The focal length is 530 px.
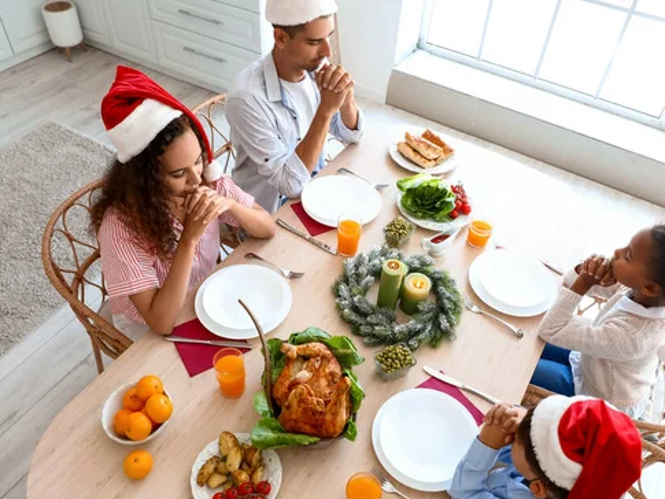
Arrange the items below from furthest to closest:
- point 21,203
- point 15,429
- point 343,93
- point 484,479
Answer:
point 21,203 > point 15,429 > point 343,93 > point 484,479

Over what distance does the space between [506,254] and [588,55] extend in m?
2.44

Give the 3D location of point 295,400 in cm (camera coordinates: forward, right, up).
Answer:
(110, -8, -31)

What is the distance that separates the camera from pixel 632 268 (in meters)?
1.38

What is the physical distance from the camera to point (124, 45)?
3972mm

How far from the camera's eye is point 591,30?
3.27 meters

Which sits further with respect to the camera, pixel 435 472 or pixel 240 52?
pixel 240 52

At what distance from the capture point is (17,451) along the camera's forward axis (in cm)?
199

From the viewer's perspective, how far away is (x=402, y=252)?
5.27 ft

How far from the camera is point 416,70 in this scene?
3.62 meters

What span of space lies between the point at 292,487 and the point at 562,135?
9.50ft

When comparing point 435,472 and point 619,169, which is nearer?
point 435,472

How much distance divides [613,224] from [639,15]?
3.97 feet

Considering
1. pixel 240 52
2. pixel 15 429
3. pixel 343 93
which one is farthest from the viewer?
pixel 240 52

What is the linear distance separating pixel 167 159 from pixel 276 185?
50 centimetres

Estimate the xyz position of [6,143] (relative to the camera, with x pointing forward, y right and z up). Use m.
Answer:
(3.29, -2.00, 0.65)

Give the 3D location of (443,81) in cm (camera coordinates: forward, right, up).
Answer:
(354, 75, 114)

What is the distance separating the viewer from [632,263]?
138 centimetres

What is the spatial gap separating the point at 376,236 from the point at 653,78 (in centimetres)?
266

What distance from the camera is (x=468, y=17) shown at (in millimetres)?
3644

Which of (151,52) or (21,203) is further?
(151,52)

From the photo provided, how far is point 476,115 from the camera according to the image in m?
3.50

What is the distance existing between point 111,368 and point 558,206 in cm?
147
